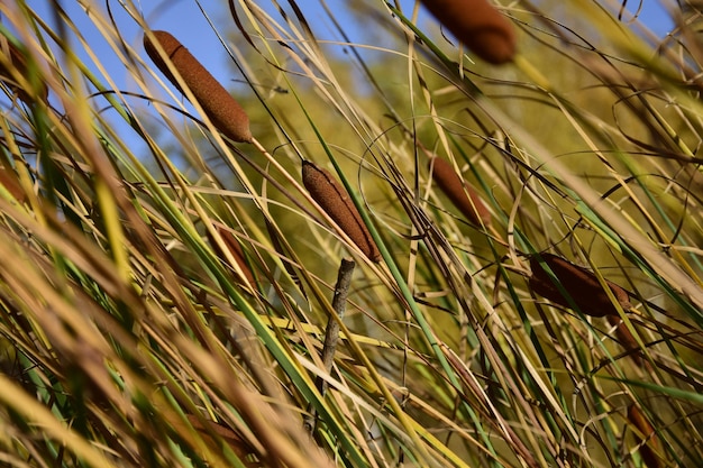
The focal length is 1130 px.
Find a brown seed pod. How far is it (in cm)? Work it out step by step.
Location: (200, 86)
Endpoints: (146, 35), (250, 140)
Span in the image = √((250 − 146)² + (140 − 35)²) = 148 px
Actual span ≈ 13.0 cm
Distance from the camera = focal length × actual span / span in the image = 1130 × 13.0 / 148 = 99.3 cm
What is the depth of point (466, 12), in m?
0.74
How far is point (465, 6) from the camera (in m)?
0.74
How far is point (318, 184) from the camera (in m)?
1.00
